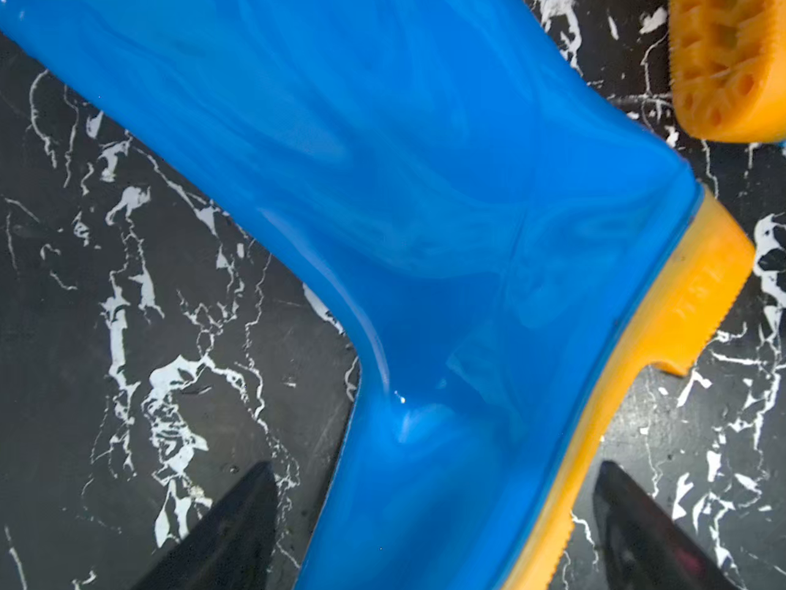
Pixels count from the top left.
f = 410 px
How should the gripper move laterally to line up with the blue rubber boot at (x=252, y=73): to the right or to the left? left
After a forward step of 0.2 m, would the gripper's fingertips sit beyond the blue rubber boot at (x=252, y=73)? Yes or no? yes
